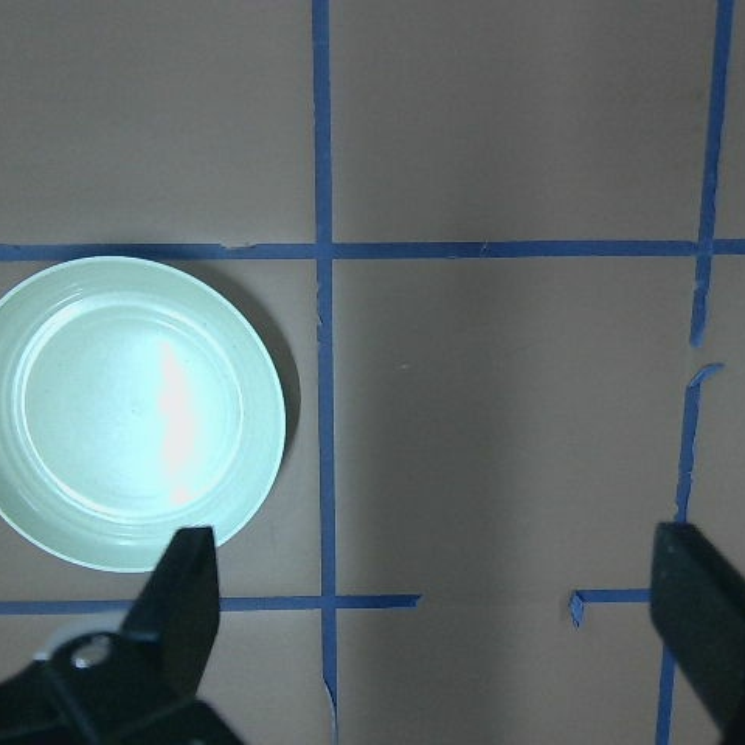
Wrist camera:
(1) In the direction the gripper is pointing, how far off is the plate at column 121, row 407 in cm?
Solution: 29.7 cm.
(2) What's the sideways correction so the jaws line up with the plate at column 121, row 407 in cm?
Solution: 18.4 cm to the left.
